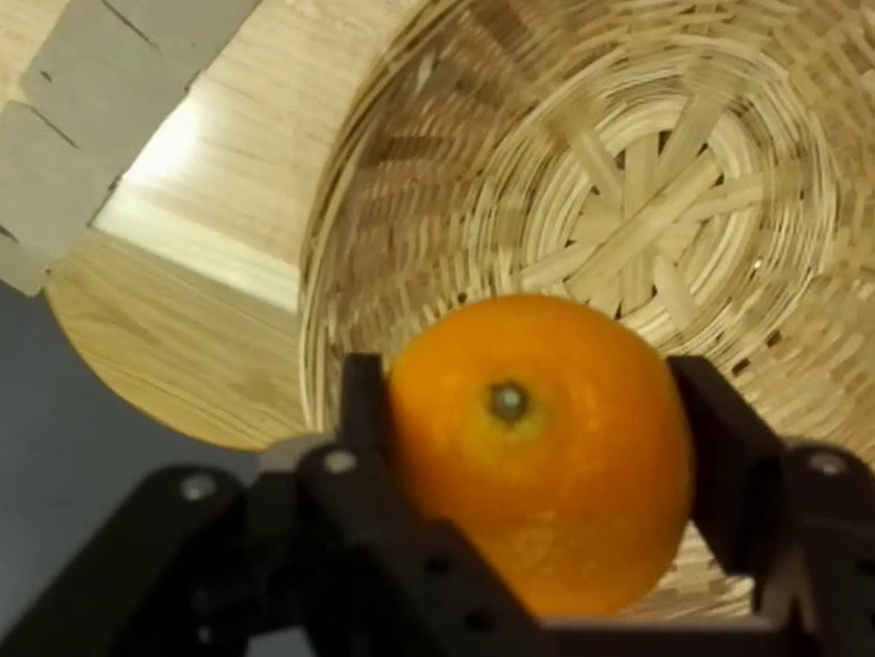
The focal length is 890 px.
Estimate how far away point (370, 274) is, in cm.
24.7
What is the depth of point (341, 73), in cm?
27.0
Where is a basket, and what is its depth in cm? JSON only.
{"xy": [684, 214], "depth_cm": 26.3}
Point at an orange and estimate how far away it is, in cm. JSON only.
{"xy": [560, 484], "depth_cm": 13.4}
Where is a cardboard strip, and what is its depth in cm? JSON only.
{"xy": [108, 67], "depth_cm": 28.3}
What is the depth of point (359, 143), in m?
0.22
